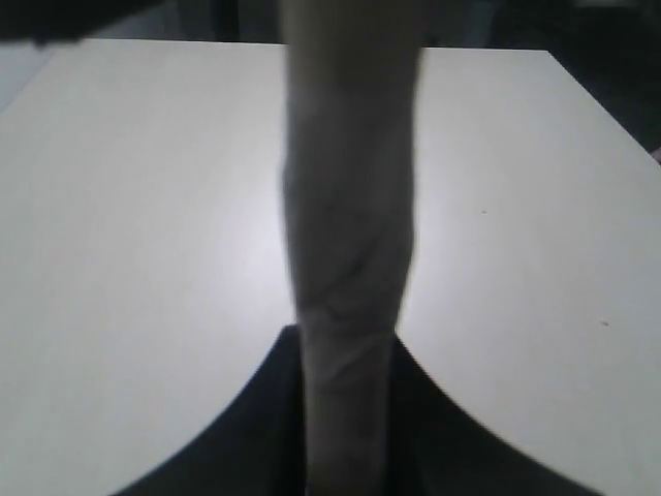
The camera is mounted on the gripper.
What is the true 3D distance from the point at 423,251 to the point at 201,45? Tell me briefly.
Around 0.509 m.
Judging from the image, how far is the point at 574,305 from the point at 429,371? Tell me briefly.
roughly 0.131 m
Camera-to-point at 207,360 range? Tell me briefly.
About 0.322 m.
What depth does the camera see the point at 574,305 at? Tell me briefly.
Depth: 0.374 m.
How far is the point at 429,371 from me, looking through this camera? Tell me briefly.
Its depth is about 0.323 m.
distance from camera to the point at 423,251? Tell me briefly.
Looks like 0.412 m.
